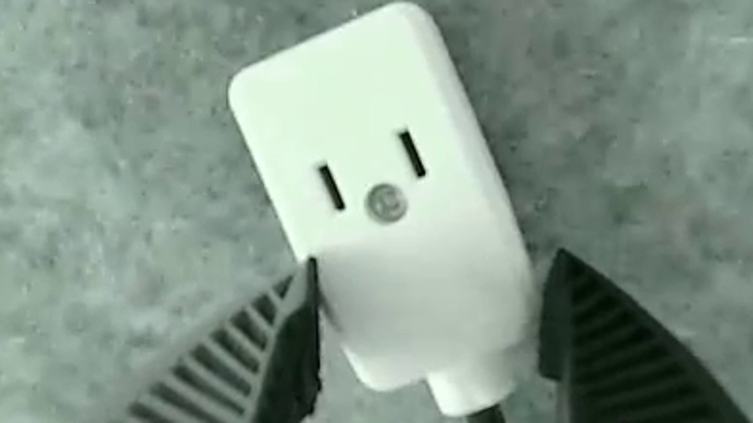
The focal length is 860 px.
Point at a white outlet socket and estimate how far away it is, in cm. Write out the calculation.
Position in the image: (372, 161)
Endpoints: (315, 258), (500, 179)
Apparent span = sqrt((500 - 315)**2 + (258 - 179)**2) = 201 px
Real span ~ 2.8 cm
Distance = focal length * real span / apparent span = 860 * 2.8 / 201 = 12.0 cm
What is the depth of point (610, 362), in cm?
10.1
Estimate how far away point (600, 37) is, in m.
0.13
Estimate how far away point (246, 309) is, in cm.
11.1
